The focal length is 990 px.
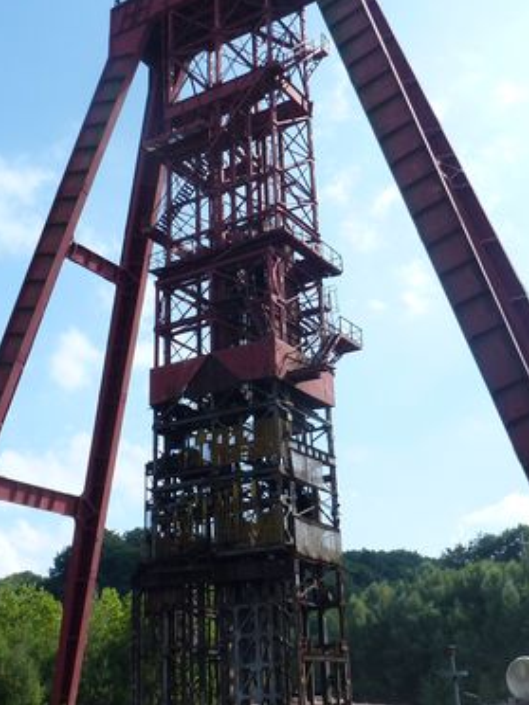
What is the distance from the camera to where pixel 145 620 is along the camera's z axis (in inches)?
1131

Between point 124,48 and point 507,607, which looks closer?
point 124,48

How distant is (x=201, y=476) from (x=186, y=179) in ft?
31.1

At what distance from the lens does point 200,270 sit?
28.9 meters

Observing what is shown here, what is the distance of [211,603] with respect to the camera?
94.5 ft

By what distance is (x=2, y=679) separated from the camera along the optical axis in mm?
51703

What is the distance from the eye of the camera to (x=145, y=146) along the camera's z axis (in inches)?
1196

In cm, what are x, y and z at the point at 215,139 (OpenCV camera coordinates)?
(-147, -635, 2908)

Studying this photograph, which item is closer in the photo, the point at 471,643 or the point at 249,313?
the point at 249,313

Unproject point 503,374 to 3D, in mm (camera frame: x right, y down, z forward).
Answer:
(4709, 406, 19964)

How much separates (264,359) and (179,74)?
1067 cm

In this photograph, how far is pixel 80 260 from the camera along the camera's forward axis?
2849 centimetres

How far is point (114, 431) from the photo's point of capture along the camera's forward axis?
2859cm

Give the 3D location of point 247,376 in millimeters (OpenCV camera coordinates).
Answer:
(-473, 619, 26926)

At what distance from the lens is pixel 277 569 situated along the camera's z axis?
25.3 metres

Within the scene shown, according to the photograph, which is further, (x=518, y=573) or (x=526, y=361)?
(x=518, y=573)

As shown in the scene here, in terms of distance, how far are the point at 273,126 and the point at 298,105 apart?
1254mm

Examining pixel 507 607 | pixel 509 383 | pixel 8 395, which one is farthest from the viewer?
pixel 507 607

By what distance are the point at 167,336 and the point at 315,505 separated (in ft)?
21.4

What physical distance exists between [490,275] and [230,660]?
39.6 feet

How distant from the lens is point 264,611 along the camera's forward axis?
26.0 metres

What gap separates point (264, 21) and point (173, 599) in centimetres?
1723

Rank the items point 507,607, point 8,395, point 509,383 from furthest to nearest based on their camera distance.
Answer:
point 507,607
point 8,395
point 509,383
